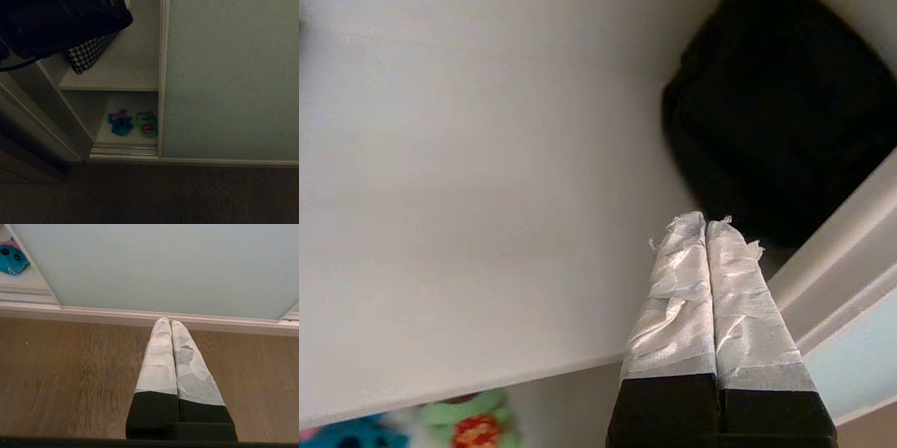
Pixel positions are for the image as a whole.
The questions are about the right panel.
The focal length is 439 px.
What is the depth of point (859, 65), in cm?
51.0
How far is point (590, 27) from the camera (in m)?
0.68
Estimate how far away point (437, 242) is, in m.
0.43
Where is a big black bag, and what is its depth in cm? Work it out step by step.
Location: (787, 114)
Endpoints: (692, 195), (852, 28)
Apparent span = √((852 - 692)² + (195 - 28)²) = 231 px
Actual span ≈ 28.3 cm
Depth = focal length × actual span / apparent span = 439 × 28.3 / 231 = 53.8 cm
